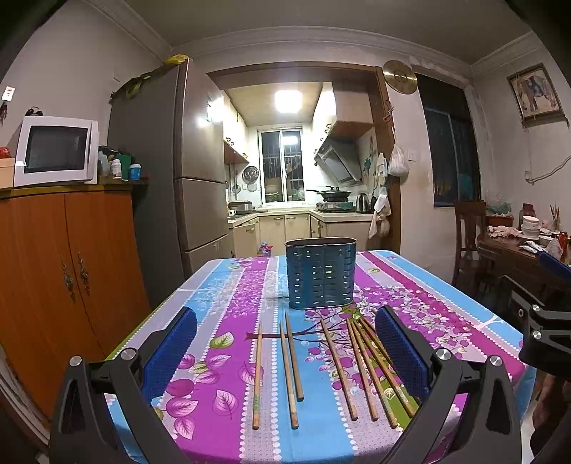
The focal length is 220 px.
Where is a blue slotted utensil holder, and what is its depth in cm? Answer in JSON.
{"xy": [320, 265], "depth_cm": 43.6}
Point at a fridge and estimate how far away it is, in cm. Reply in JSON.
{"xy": [165, 124], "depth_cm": 86.4}
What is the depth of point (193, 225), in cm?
101.9
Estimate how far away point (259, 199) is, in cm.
371.4
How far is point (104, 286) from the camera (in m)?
0.645
